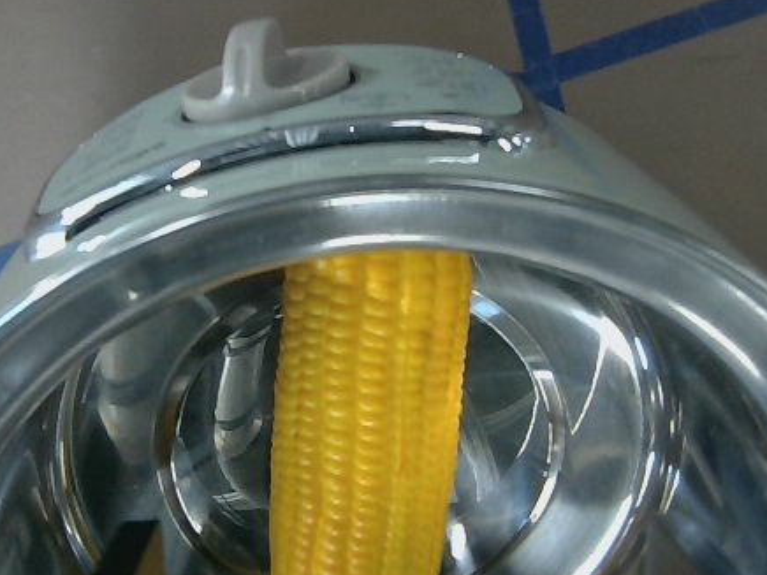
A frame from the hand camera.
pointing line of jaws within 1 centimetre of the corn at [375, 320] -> No.
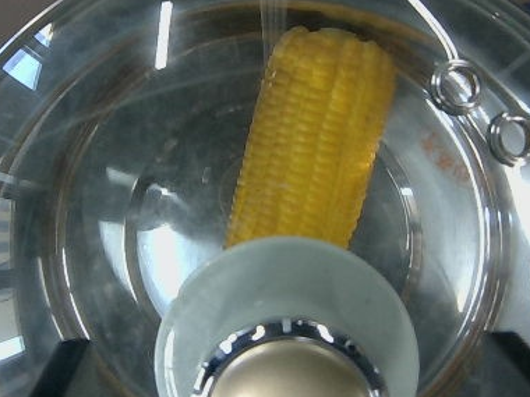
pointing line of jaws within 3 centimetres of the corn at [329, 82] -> No.
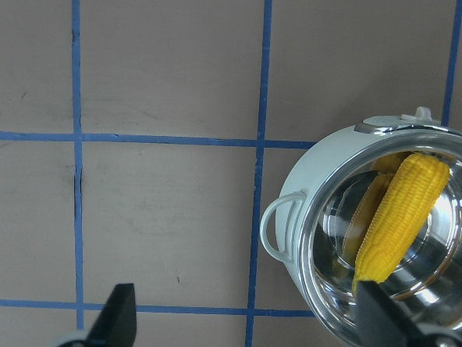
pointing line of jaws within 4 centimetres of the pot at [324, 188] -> No.
